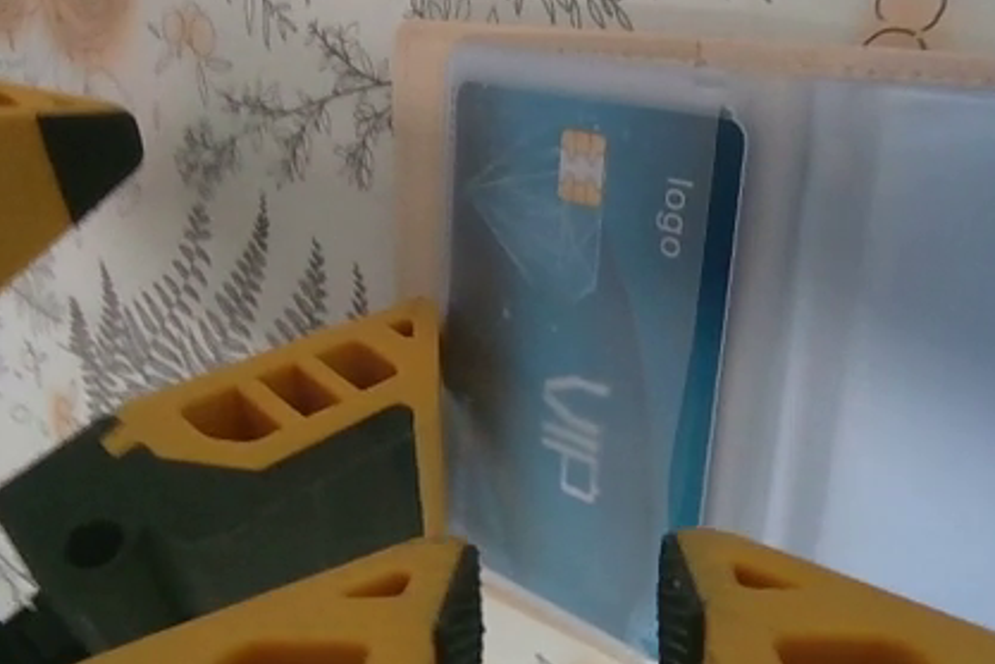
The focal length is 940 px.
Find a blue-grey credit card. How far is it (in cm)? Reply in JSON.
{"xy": [592, 204], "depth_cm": 14.8}
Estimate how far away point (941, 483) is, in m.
0.13
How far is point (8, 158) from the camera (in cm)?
19.2
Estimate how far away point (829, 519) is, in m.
0.14
